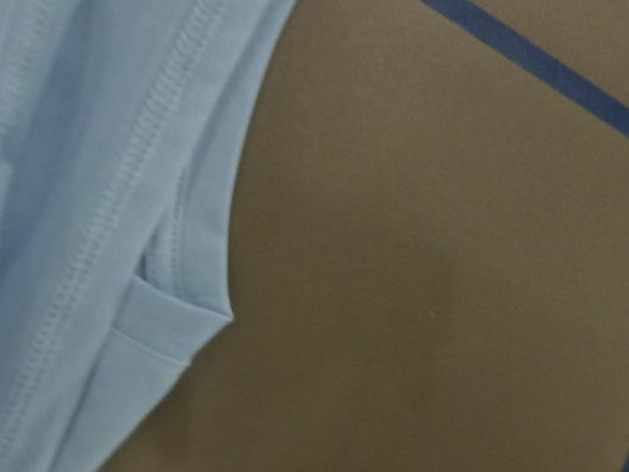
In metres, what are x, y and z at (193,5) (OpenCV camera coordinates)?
(-0.037, -0.071, 0.173)

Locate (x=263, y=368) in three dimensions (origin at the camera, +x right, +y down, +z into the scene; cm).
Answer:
(-1.7, 4.5, 18.4)

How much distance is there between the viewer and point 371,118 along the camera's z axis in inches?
7.49

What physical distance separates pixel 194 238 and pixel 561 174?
0.140 metres

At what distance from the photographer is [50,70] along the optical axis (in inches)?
6.42

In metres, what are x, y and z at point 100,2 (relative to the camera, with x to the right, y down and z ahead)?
(-0.063, -0.068, 0.166)

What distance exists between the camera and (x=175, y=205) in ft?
0.574

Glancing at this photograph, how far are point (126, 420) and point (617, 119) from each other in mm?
211

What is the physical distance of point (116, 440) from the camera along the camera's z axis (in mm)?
171

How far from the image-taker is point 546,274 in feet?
0.689

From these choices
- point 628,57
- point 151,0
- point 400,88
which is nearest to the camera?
point 151,0

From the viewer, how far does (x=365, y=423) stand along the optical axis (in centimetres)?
19.4

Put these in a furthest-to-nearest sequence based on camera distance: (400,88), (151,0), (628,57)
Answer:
1. (628,57)
2. (400,88)
3. (151,0)

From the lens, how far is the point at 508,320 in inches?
8.14

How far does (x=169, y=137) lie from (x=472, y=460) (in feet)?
0.523

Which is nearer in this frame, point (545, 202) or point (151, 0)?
point (151, 0)

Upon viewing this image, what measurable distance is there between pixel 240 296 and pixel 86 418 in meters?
0.059

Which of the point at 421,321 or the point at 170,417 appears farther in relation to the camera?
the point at 421,321

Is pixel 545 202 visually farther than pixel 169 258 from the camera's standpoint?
Yes

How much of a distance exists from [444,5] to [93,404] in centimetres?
17.7

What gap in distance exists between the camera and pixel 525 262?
8.18 inches

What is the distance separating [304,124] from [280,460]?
0.375ft

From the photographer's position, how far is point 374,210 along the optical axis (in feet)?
0.629
